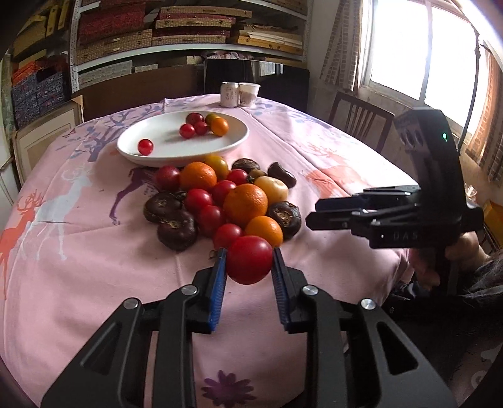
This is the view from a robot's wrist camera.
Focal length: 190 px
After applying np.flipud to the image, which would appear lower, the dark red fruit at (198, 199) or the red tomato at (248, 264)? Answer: The dark red fruit.
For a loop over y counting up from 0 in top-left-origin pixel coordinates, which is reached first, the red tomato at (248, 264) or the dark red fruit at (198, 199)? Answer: The dark red fruit.
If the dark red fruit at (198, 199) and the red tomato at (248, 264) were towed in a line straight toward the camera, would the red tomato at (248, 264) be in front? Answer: Yes.
